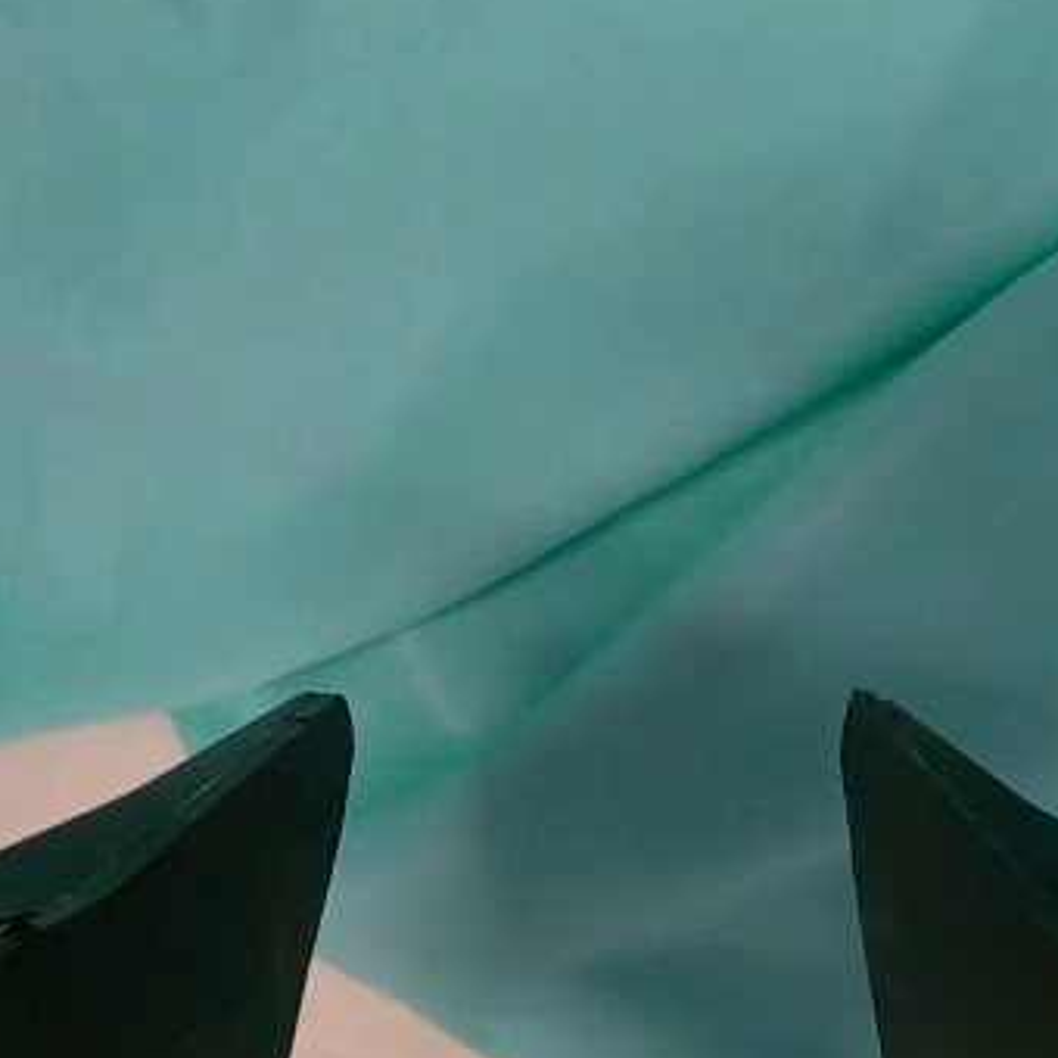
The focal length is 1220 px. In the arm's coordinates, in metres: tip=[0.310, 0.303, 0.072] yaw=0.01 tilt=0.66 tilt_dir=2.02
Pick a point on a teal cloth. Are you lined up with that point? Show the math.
Teal cloth: pixel (586, 297)
Going straight down, the gripper lands at: (710, 604)
Offset right in the picture ≈ -0.022 m
Offset up in the picture ≈ 0.048 m
Picture right, in the arm's axes = (cos(yaw), sin(yaw)) = (cos(0.01), sin(0.01)) = (1.000, 0.010)
Picture up, in the arm's axes = (-sin(yaw), cos(yaw)) = (-0.010, 1.000)
Move = offset right · picture right + offset up · picture up = -0.022 · (1.000, 0.010) + 0.048 · (-0.010, 1.000) = (-0.022, 0.048) m
Target = tip + move = (0.310, 0.303) + (-0.022, 0.048) = (0.288, 0.351) m
Length of the move = √((-0.022)² + 0.048²) = 0.053 m
Lined up (within 0.02 m)? 0.053 ≥ 0.02, so no
